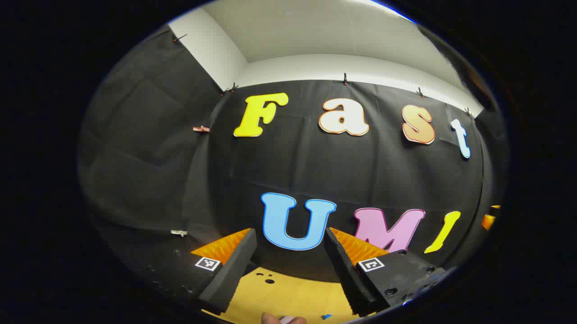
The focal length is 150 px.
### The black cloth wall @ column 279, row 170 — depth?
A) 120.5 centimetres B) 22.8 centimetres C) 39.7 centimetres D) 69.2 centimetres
D) 69.2 centimetres

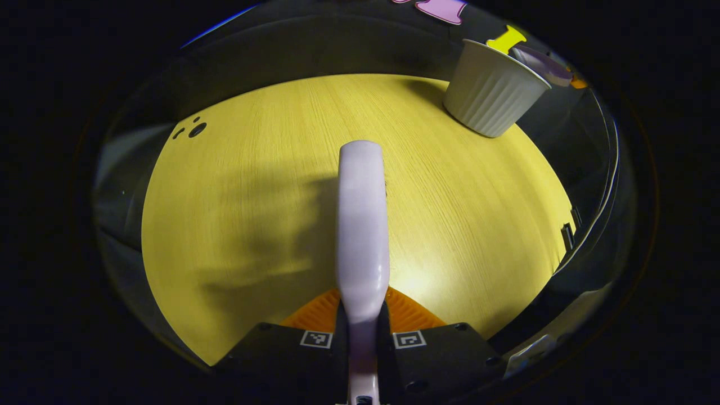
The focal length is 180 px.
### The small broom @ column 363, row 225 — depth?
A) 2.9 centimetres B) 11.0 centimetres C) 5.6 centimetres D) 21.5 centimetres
B) 11.0 centimetres

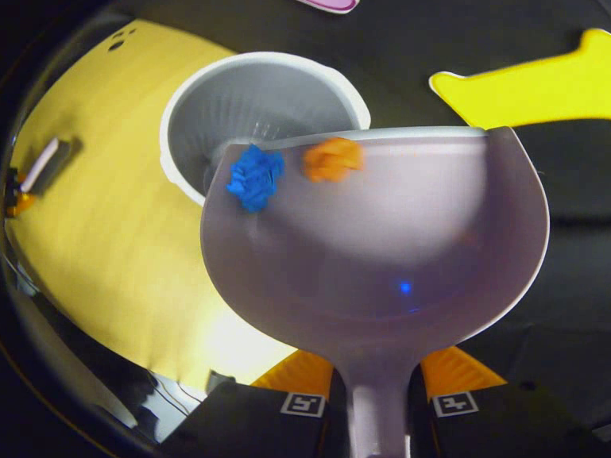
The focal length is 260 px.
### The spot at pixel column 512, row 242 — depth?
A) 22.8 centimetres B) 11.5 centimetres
B) 11.5 centimetres

